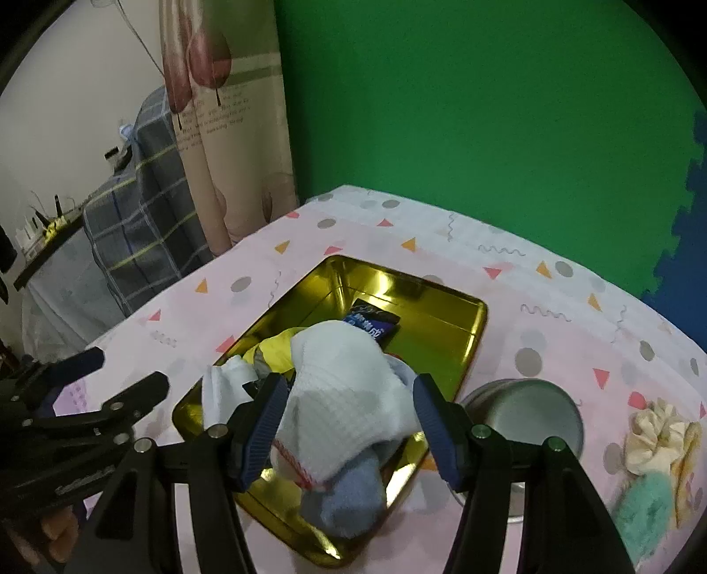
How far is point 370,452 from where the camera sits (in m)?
0.131

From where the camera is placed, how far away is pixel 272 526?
12.2 centimetres

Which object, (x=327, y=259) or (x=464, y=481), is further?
(x=327, y=259)

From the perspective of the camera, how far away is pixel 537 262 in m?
0.305

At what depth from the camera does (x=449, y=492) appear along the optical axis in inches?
6.08

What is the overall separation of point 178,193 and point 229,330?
0.583 meters

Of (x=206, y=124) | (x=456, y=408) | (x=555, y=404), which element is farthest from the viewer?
(x=206, y=124)

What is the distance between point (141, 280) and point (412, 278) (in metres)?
0.746

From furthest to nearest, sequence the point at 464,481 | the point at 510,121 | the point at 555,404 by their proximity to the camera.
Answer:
the point at 510,121, the point at 555,404, the point at 464,481

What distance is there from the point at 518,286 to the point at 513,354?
0.101 m

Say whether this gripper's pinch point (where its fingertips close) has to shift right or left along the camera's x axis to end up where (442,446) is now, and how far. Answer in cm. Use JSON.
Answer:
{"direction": "right", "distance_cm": 3.0}

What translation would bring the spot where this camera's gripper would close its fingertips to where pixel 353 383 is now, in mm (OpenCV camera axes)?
(2, 3, 5)

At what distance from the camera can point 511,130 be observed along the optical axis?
267mm

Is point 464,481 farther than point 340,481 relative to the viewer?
No

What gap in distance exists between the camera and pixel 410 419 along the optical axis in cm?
13.1

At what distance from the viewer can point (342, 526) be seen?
11.0 cm

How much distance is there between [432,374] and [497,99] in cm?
36.8

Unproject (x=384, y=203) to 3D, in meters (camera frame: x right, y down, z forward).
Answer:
(0.066, -0.185, 0.465)

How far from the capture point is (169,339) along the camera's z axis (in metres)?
0.297

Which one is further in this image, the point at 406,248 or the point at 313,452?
the point at 406,248

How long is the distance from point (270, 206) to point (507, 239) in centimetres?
49.0

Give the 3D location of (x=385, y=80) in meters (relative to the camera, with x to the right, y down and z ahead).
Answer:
(0.064, -0.386, 0.343)

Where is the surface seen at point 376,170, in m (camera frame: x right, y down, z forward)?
(0.056, -0.267, 0.488)

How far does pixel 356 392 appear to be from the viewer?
0.431ft

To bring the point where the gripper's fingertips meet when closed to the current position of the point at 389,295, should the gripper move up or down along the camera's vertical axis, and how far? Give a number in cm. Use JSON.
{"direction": "up", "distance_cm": 4.7}

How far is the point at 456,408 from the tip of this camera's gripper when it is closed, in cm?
5.6

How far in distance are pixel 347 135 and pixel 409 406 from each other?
21.00 inches
